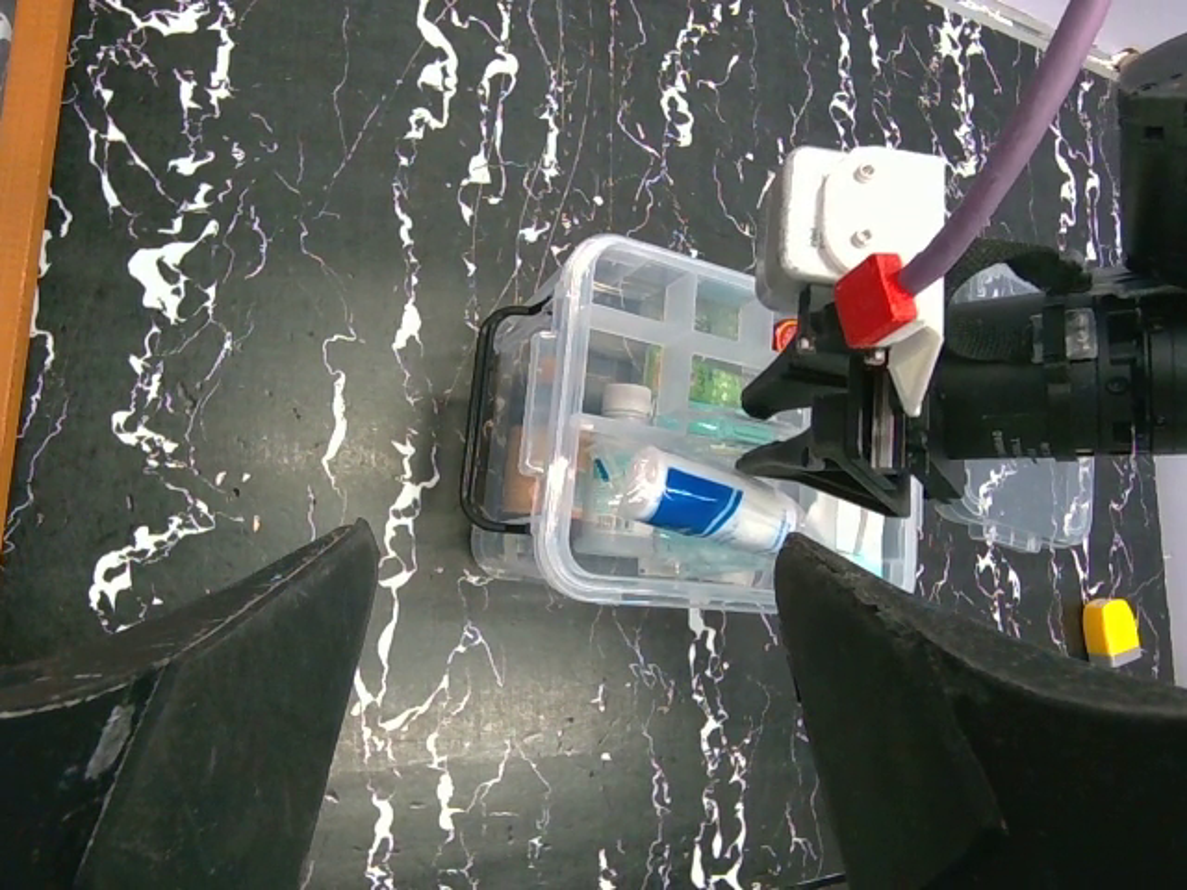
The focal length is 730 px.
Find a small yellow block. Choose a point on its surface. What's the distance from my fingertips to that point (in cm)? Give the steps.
Where the fingertips would meet: pixel (571, 542), depth ≈ 14.9 cm
Small yellow block: pixel (1110, 625), depth ≈ 60.6 cm
Forward = object depth - fingertip depth = 60.6 - 14.9 = 45.7 cm
Right of the fingertips ≈ 44.9 cm
Down from the fingertips ≈ 13.0 cm
Total distance = √(forward² + right² + down²) = √(45.7² + 44.9² + 13.0²) = 65.4 cm
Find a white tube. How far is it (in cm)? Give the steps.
Location: (681, 495)
Edges: (703, 537), (723, 471)
Size in pixels = √((723 - 703)² + (537 - 471)²) = 69 px
Actual size ≈ 3.1 cm
Depth = focal length × actual size / size in pixels = 730 × 3.1 / 69 = 32.8 cm
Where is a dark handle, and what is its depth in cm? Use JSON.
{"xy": [485, 356], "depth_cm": 40.9}
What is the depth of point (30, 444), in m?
0.33
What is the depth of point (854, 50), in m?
0.59
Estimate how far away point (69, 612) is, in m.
0.33
